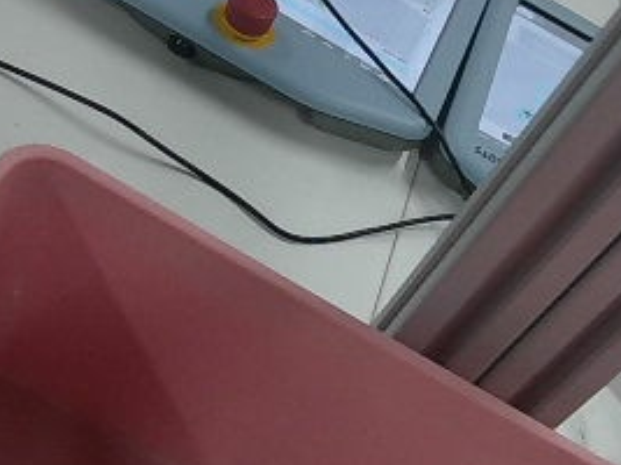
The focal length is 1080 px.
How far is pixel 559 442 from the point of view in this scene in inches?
11.69

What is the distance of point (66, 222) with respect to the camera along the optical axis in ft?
0.987

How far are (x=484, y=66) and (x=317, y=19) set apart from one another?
0.389 ft

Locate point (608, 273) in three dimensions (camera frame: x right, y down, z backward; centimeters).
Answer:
(7.9, 1.1, -28.2)

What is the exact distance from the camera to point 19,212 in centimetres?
29.7

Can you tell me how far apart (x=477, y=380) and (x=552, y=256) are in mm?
63

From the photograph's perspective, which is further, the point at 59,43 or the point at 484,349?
the point at 59,43

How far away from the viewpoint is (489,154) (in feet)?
2.142

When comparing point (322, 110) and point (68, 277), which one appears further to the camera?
point (322, 110)

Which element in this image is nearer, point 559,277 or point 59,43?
point 559,277

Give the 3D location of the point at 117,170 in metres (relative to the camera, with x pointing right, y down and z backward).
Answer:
(-0.101, -0.032, -0.579)

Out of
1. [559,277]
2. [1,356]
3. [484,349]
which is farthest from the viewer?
[1,356]

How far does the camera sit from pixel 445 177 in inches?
26.23

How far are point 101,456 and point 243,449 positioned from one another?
0.153 ft

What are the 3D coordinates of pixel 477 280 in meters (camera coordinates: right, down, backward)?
(0.046, 0.013, -0.296)

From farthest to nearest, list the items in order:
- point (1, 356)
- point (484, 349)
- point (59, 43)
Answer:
point (59, 43) > point (1, 356) > point (484, 349)

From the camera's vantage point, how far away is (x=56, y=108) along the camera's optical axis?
1.931 feet

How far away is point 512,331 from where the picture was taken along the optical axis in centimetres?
30.6

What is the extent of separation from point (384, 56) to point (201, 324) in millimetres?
395

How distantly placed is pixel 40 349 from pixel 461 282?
0.134 meters

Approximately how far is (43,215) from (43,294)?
0.105 ft

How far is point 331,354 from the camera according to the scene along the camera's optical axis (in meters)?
0.301

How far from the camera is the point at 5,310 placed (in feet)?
1.077
